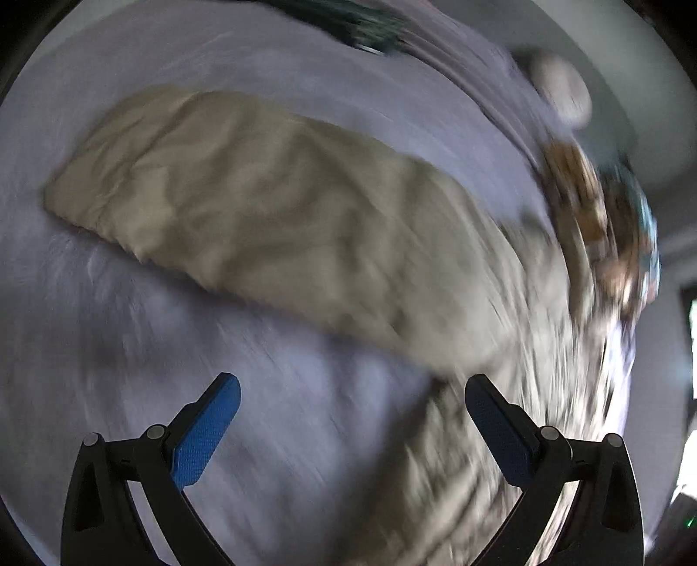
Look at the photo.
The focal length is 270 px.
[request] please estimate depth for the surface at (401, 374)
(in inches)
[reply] about 7 inches
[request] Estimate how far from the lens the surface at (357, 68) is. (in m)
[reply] about 0.29 metres
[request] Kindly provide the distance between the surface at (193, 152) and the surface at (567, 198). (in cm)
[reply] about 64 centimetres
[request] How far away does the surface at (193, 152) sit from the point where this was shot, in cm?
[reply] about 14 centimetres
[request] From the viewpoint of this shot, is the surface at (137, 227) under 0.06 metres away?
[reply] nope
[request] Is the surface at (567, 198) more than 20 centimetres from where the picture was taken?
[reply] yep
